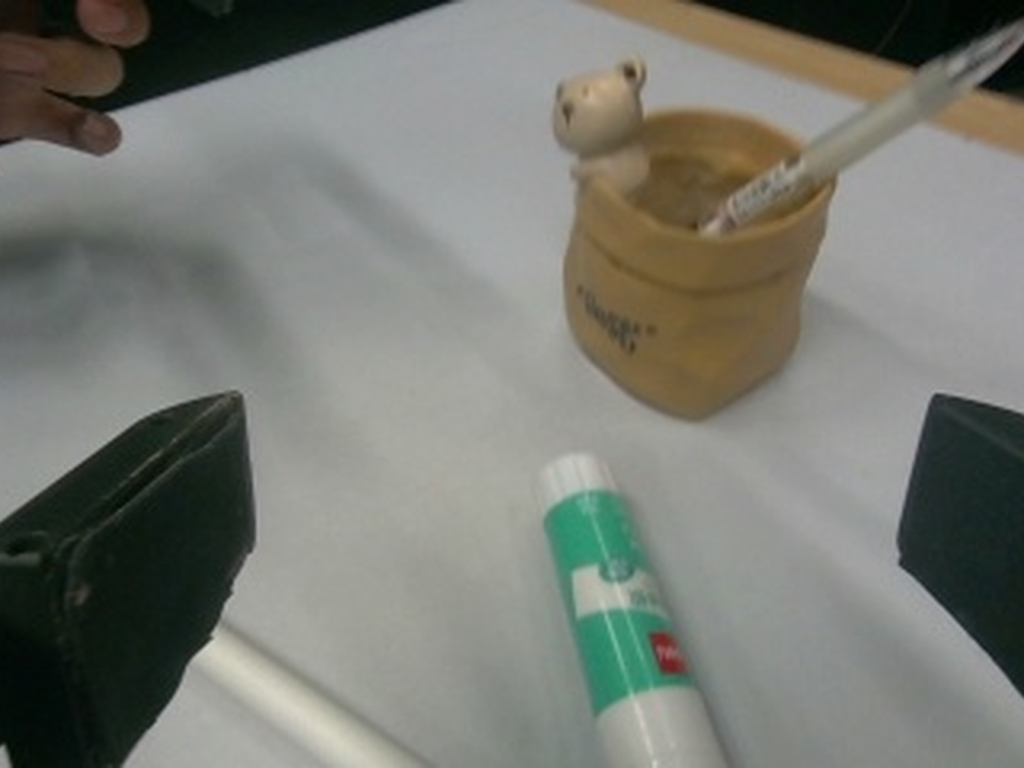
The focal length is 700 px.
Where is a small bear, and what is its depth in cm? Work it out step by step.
Position in the image: (596, 104)
Edges: (599, 73), (602, 178)
Size in the image = sqrt((602 - 599)^2 + (178 - 73)^2) = 105 px
True size ≈ 2.9 cm
Depth = focal length * true size / size in the image = 700 * 2.9 / 105 = 19.3 cm
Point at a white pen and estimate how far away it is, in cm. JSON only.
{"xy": [955, 72], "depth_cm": 16.9}
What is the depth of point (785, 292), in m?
0.209
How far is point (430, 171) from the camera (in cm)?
38.1
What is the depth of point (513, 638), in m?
0.193
